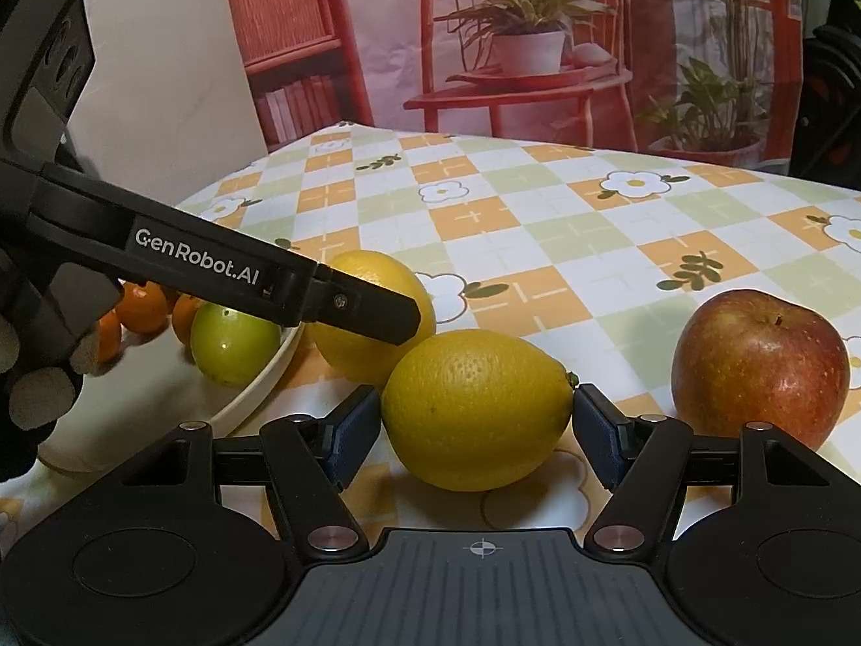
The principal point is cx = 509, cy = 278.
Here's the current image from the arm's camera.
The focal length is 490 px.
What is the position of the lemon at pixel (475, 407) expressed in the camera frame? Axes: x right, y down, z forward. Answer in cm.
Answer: (-0.1, 3.2, 12.3)
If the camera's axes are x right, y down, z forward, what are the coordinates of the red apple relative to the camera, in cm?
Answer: (8.3, 2.3, 12.7)
